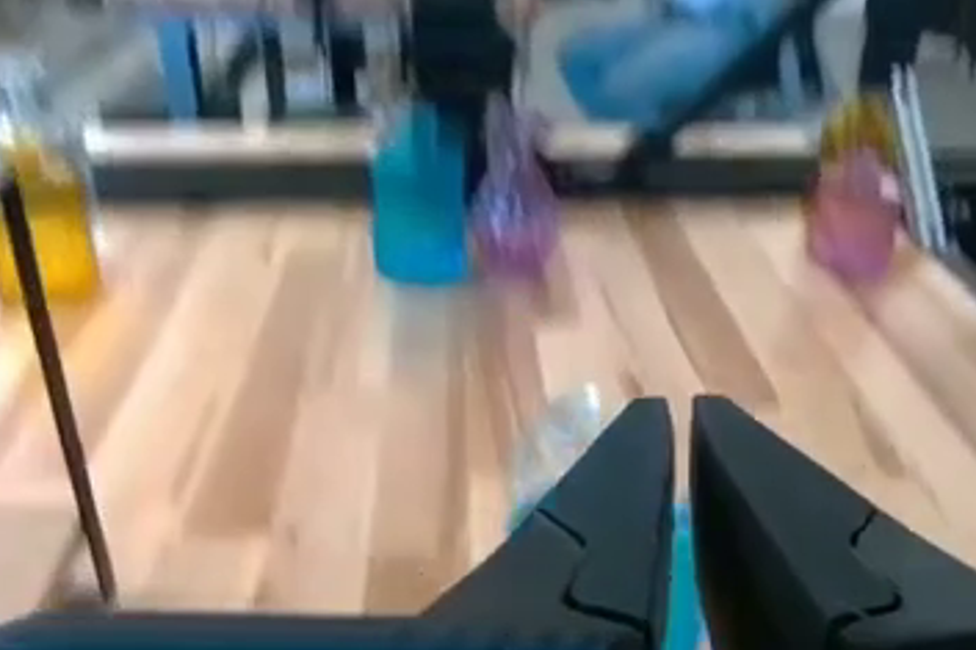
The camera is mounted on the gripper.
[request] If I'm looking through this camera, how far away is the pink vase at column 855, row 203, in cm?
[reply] 64 cm
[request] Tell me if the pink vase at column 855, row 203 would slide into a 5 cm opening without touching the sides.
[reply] nope
